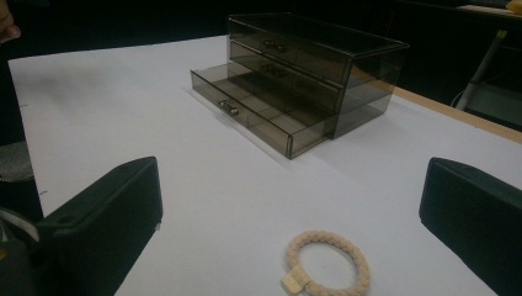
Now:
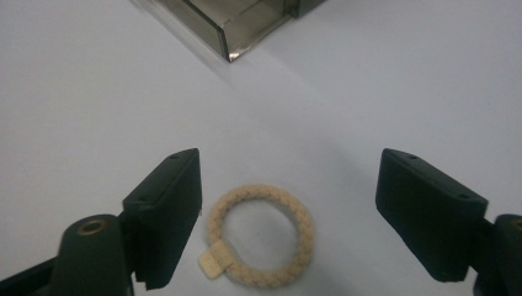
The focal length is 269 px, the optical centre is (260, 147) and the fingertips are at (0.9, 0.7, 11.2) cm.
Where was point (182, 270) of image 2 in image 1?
[268, 289]
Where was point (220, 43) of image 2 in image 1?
[288, 145]
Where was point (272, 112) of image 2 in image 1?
[324, 190]
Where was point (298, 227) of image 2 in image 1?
[356, 261]
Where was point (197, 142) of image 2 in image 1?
[271, 206]
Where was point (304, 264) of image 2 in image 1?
[366, 286]
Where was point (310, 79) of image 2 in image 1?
[347, 173]
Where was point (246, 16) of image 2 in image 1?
[304, 132]
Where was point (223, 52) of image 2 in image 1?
[287, 151]
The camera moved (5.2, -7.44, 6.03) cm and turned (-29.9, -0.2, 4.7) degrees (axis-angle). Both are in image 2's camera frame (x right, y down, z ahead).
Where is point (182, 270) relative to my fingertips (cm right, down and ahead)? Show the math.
Same point in image 1: (268, 289)
Lens distortion: small
Without the rotation = (268, 289) rotated by (29.9, 0.2, -4.7) degrees = (273, 136)
Parallax in y = 136 − 270 = -134 px
Pixels from centre = 136 − 147 = -11 px
Depth = (focal length × move down − pixels from centre × move ahead) ÷ parallax = (269 × (-7.44) − (-11) × 6.03) ÷ (-134) = (-2001.36 − (-66.33)) ÷ (-134) = -1935.03 ÷ (-134) = 14.4 cm
Right of the camera = (x − centre x) × depth ÷ focal length = (182 − 260) × 14.4 ÷ 269 = -4.2 cm
Down from the camera = (y − centre y) × depth ÷ focal length = (270 − 147) × 14.4 ÷ 269 = 6.6 cm
From the fingertips = (right, down, depth) − fingertips = (-4.2, 6.6, 14.4) − (0.9, 0.7, 11.2) = (-5.1, 5.9, 3.2) cm
If I closed now, would that point be between the fingertips? no
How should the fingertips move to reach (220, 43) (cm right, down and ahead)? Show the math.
Same point in image 1: (288, 145)
Lens distortion: small
Without the rotation = (288, 145) rotated by (29.9, 0.2, -4.7) degrees = (287, -13)
Parallax in x = 287 − 220 = 67 px
Pixels from centre = 287 − 260 = 27 px
Depth = (focal length × move right − pixels from centre × move ahead) ÷ parallax = (269 × 5.2 − 27 × 6.03) ÷ 67 = (1398.8 − 162.81) ÷ 67 = 1235.99 ÷ 67 = 18.4 cm
Right of the camera = (x − centre x) × depth ÷ focal length = (220 − 260) × 18.4 ÷ 269 = -2.7 cm
Down from the camera = (y − centre y) × depth ÷ focal length = (43 − 147) × 18.4 ÷ 269 = -7.1 cm
From the fingertips = (right, down, depth) − fingertips = (-2.7, -7.1, 18.4) − (0.9, 0.7, 11.2) = (-3.6, -7.8, 7.2) cm
If I closed now, would that point be between the fingertips? no
